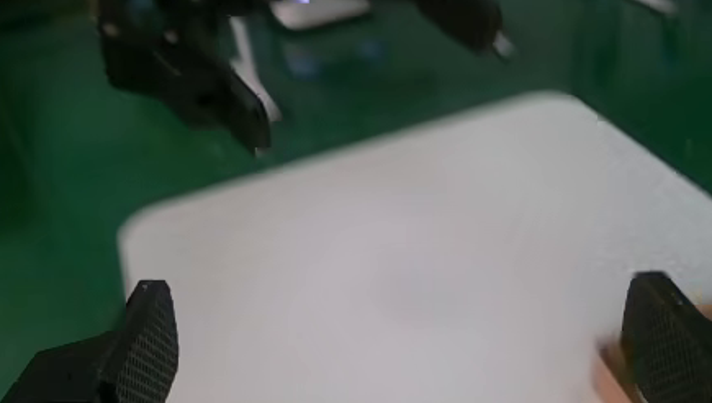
**In terms of distance from the camera, does the surface at column 498, row 153 exceed the surface at column 594, row 276?**
yes

**the depth at the surface at column 292, row 215? [mm]**
about 771 mm

**I'd like to know which is nearer the camera: the surface at column 349, row 218 or the surface at column 105, row 359.**
the surface at column 105, row 359

**How far into the scene is the surface at column 377, row 148, counting from the camera? [mm]**
about 865 mm

**Does the surface at column 241, row 362 lie beyond 300 mm of the camera?**
yes

**need distance the surface at column 105, row 359 to the surface at column 241, row 362
[mm]**
about 509 mm

